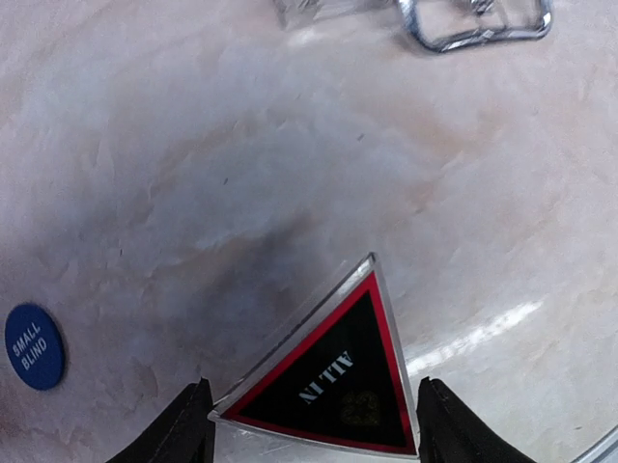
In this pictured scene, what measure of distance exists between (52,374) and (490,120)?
25.9cm

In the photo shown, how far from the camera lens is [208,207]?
14.3 centimetres

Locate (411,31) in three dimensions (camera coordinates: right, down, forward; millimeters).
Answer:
(47, -92, 134)

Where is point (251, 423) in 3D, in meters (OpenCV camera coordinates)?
(-0.017, 0.057, 0.090)

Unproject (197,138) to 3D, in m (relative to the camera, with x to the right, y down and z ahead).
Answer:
(-0.051, -0.043, 0.146)

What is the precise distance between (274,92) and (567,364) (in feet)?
0.660

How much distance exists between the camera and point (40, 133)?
5.85 inches

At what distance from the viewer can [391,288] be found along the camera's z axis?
0.455 ft

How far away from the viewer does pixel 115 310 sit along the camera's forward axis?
0.456 ft

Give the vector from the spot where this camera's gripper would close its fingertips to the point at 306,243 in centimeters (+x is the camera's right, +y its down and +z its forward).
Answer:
(-0.3, -4.6, 4.7)

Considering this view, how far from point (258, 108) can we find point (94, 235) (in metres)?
0.100

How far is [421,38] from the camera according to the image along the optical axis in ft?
0.444

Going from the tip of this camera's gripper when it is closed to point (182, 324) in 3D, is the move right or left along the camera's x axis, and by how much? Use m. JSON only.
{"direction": "left", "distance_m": 0.057}

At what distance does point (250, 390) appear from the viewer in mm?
90

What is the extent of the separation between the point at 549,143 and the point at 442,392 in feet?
0.466

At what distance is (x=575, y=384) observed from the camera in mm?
131

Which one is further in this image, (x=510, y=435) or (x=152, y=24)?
(x=152, y=24)

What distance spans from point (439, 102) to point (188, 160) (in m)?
0.120

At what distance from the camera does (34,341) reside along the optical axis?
134 millimetres

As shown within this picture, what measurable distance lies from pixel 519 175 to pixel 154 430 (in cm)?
17.5

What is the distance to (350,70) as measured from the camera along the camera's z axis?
14.8 centimetres

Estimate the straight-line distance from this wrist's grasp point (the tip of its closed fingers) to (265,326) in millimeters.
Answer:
49

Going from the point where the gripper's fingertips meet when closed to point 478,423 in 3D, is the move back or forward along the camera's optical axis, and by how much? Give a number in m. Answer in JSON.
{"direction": "back", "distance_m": 0.030}
